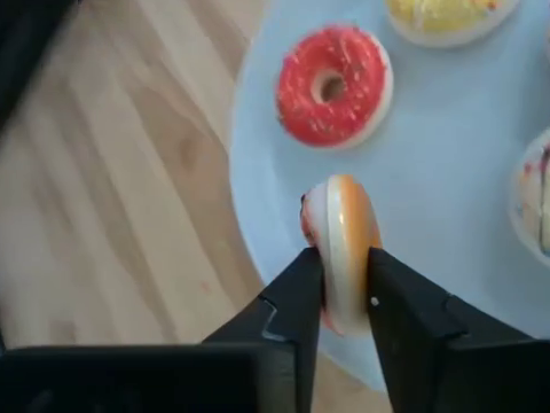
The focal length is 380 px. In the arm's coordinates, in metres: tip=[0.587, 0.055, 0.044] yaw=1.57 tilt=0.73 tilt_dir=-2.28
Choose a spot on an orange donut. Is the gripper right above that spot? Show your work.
Orange donut: pixel (342, 243)
Going straight down, the gripper lands at: (350, 268)
Gap right in the image ≈ 0.003 m
Gap up in the image ≈ 0.008 m
Image right, in the arm's axes = (cos(yaw), sin(yaw)) = (cos(1.57), sin(1.57)) = (0.001, 1.000)
Image up, in the arm's axes = (-sin(yaw), cos(yaw)) = (-1.000, 0.001)
Move = gap right × image right + gap up × image up = 0.003 × (0.001, 1.000) + 0.008 × (-1.000, 0.001) = (-0.008, 0.003) m
Target = tip + move = (0.587, 0.055) + (-0.008, 0.003) = (0.579, 0.058) m
Distance to move = √((-0.008)² + 0.003²) = 0.009 m
Lined up (within 0.02 m)? 0.009 < 0.02, so yes
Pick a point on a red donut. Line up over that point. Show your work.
Red donut: pixel (334, 85)
Going straight down, the gripper lands at: (350, 268)
Gap right in the image ≈ -0.020 m
Gap up in the image ≈ 0.068 m
Image right, in the arm's axes = (cos(yaw), sin(yaw)) = (cos(1.57), sin(1.57)) = (0.001, 1.000)
Image up, in the arm's axes = (-sin(yaw), cos(yaw)) = (-1.000, 0.001)
Move = gap right × image right + gap up × image up = -0.020 × (0.001, 1.000) + 0.068 × (-1.000, 0.001) = (-0.068, -0.020) m
Target = tip + move = (0.587, 0.055) + (-0.068, -0.020) = (0.519, 0.035) m
Distance to move = √((-0.068)² + (-0.020)²) = 0.071 m
Lined up to begin with (within 0.02 m)? 0.071 ≥ 0.02, so no
